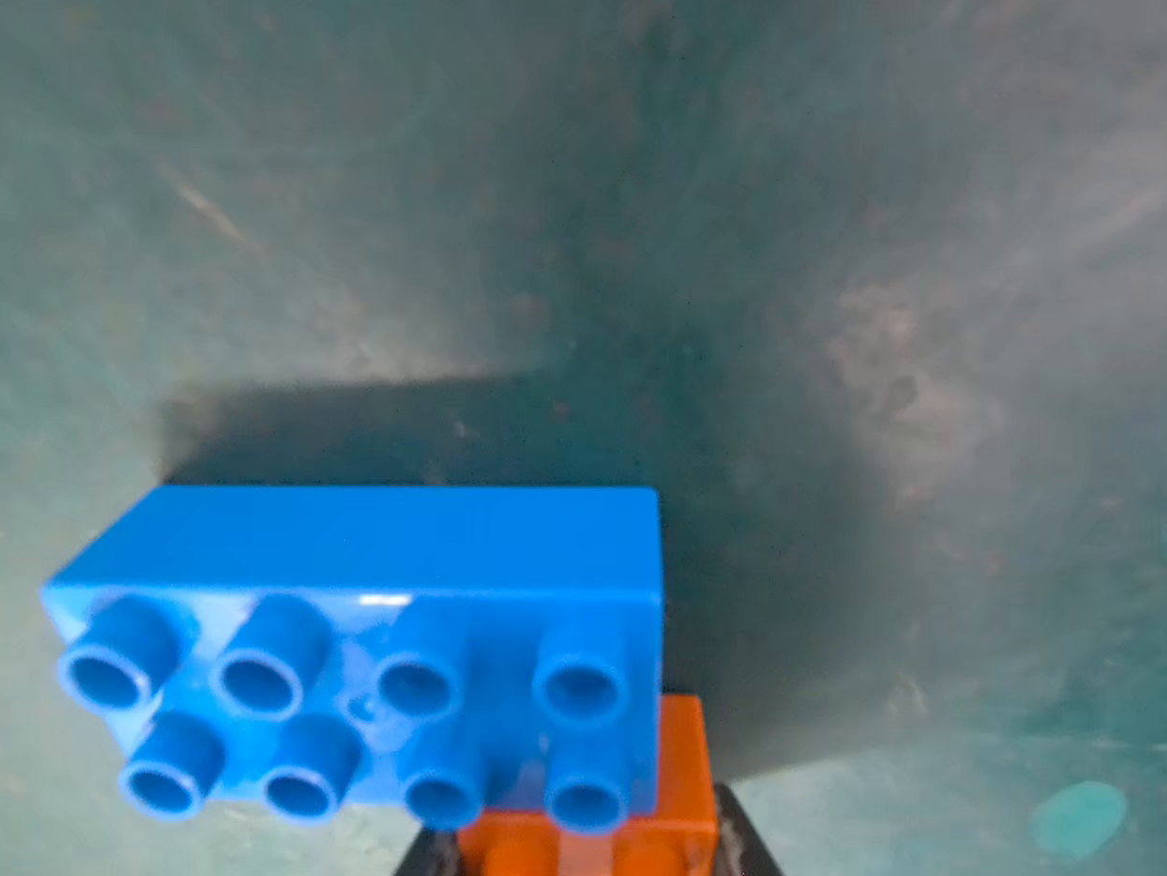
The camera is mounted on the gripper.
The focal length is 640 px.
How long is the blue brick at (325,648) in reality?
Approx. 2.4 inches.
